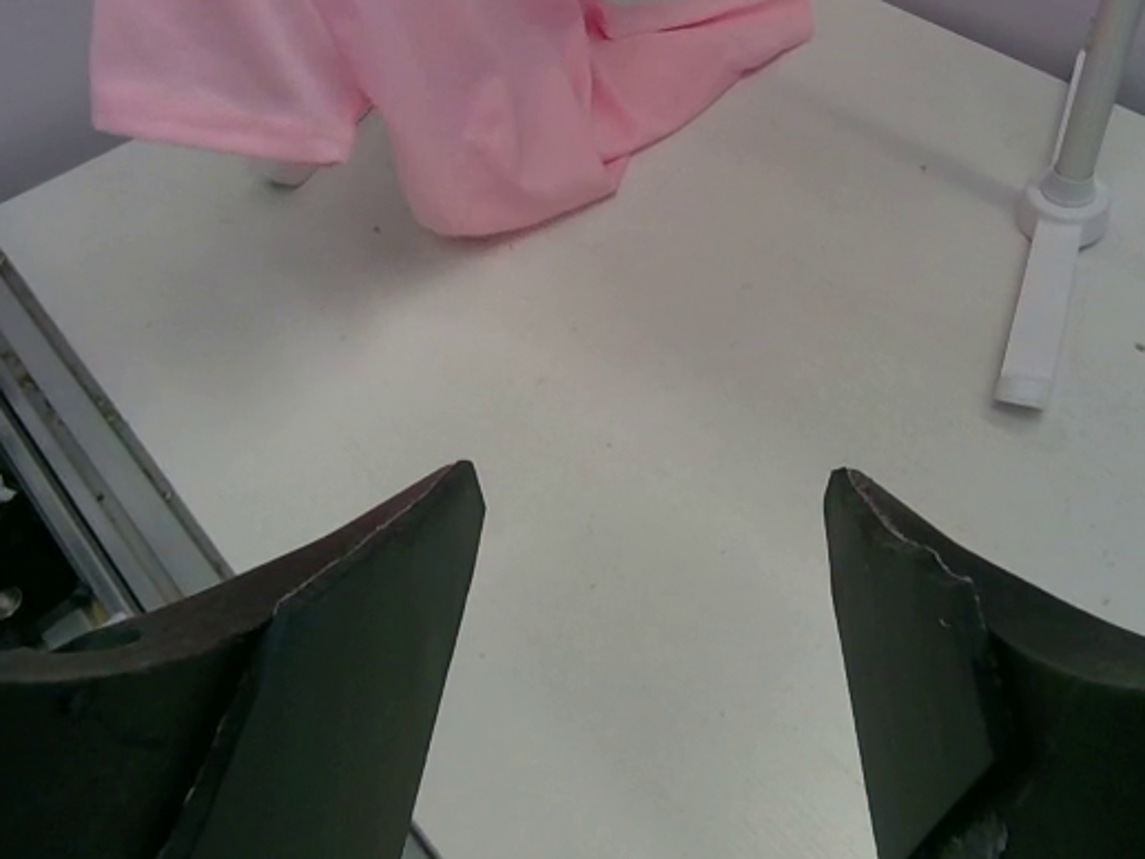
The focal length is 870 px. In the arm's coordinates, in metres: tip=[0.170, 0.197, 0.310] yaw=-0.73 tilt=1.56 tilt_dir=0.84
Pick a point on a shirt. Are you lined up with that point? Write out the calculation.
Shirt: pixel (424, 27)
Where the gripper would land if lowered vertically: (709, 850)
Error right in the picture ~ -0.147 m
Error up in the picture ~ 0.374 m
Picture right, in the arm's axes = (cos(yaw), sin(yaw)) = (cos(-0.73), sin(-0.73)) = (0.745, -0.667)
Picture up, in the arm's axes = (-sin(yaw), cos(yaw)) = (0.667, 0.745)
Move = error right * picture right + error up * picture up = -0.147 * (0.745, -0.667) + 0.374 * (0.667, 0.745) = (0.140, 0.377) m
New position = tip + move = (0.170, 0.197) + (0.140, 0.377) = (0.310, 0.574) m
Distance to move = sqrt(0.140**2 + 0.377**2) = 0.402 m
Lined up (within 0.02 m)? 0.402 >= 0.02, so no
